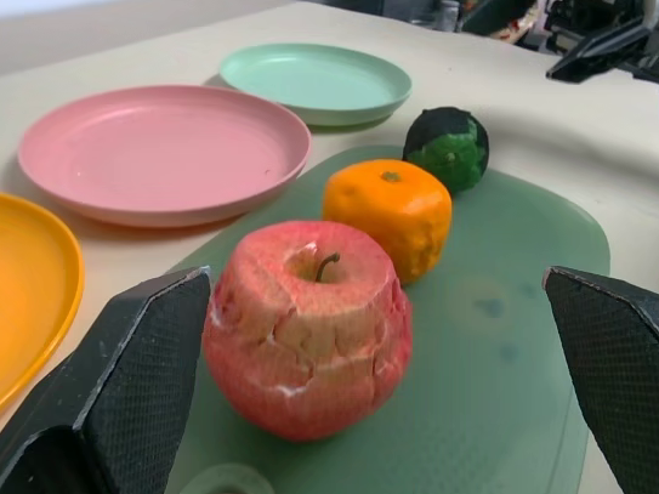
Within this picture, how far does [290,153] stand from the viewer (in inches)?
14.17

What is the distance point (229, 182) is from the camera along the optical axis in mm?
328

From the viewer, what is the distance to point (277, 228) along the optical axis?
178 millimetres

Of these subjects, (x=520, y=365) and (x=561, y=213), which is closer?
(x=520, y=365)

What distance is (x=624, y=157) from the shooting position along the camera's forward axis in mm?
431

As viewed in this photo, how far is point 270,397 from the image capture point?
5.91 inches

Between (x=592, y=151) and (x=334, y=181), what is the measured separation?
0.310 meters

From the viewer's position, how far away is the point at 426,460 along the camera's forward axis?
0.598ft

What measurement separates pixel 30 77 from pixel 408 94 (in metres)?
0.363

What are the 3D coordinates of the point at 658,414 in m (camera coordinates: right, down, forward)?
(0.046, 0.024, 0.067)

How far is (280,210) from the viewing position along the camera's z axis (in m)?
0.310

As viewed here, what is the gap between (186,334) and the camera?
0.086 m

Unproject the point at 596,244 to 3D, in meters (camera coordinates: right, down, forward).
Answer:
(0.175, -0.002, 0.310)

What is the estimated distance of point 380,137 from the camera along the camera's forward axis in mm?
419

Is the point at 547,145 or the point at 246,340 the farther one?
the point at 547,145

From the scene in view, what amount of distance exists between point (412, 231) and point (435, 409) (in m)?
0.081

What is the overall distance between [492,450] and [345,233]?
0.340ft

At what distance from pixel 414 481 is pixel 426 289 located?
0.354 ft

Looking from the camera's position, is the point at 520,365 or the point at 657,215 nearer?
the point at 520,365

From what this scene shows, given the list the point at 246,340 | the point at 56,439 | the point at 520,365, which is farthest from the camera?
the point at 520,365

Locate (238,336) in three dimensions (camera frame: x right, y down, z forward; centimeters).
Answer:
(-2.9, 2.9, 15.4)

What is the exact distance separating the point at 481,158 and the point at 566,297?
9.42 inches

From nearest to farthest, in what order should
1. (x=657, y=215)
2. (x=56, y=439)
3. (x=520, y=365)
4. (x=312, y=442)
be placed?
(x=56, y=439) → (x=312, y=442) → (x=520, y=365) → (x=657, y=215)
